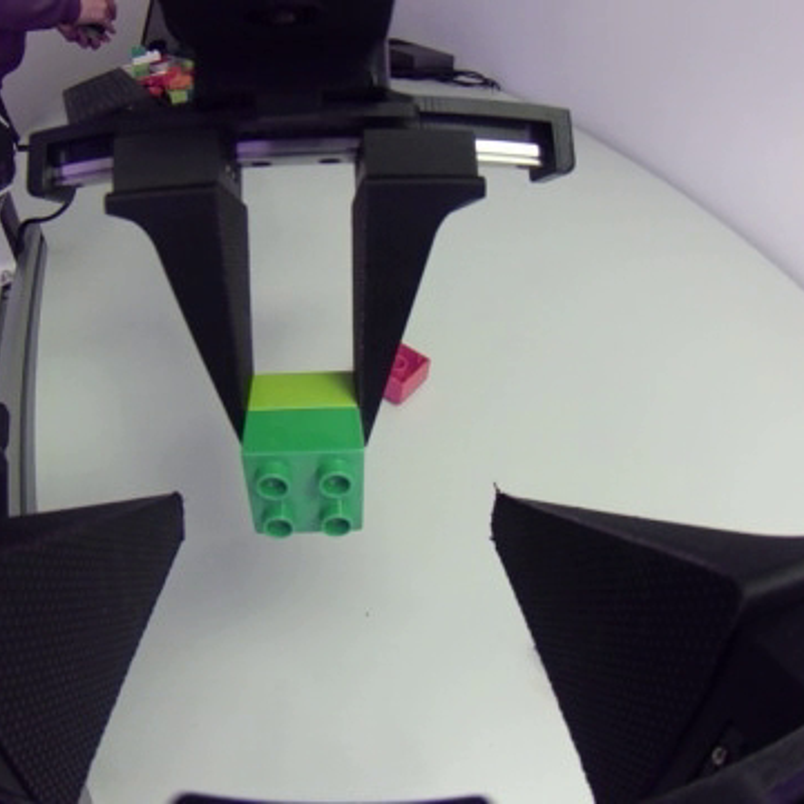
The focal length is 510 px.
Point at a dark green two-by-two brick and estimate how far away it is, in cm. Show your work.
Pixel: (302, 445)
Opposite edges: (242, 455), (362, 455)
Apparent size = 362 − 242 = 120 px
Real size ≈ 3.0 cm
Distance from the camera = focal length × real size ÷ apparent size = 510 × 3.0 ÷ 120 = 12.8 cm
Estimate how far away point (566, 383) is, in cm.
34.8
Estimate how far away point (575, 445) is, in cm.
31.0
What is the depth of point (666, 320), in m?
0.404
